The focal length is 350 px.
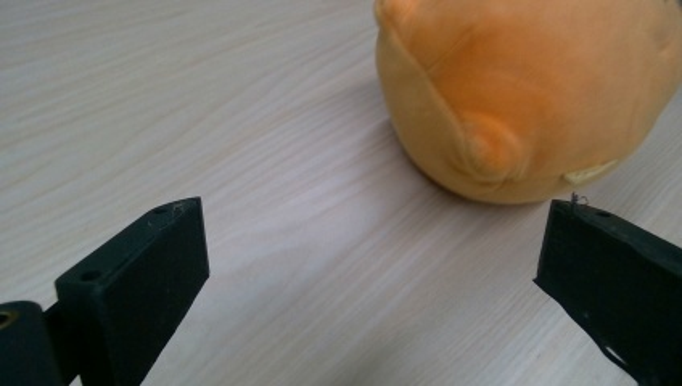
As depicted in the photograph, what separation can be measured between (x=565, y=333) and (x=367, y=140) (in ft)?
0.480

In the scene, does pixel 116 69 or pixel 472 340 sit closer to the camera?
pixel 472 340

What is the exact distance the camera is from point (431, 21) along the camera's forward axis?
0.514 ft

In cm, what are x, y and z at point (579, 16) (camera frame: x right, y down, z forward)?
(9.7, -7.1, 14.0)

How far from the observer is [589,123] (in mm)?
146

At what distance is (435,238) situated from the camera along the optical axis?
0.187m

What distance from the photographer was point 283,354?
6.01 inches

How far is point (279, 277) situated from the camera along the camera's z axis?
0.564 ft

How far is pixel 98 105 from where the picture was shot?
0.766ft

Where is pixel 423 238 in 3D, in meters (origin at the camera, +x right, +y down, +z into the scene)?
(0.044, 0.024, 0.186)

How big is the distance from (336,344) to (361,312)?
0.060ft

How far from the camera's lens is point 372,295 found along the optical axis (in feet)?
0.554

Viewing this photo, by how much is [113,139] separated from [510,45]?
0.743 feet

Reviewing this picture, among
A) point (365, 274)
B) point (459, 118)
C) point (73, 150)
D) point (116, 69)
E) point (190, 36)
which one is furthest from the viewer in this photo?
point (190, 36)

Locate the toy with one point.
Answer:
(521, 89)

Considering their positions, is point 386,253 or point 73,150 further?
point 73,150

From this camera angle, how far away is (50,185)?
19.7 centimetres

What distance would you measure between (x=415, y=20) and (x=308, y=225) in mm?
115
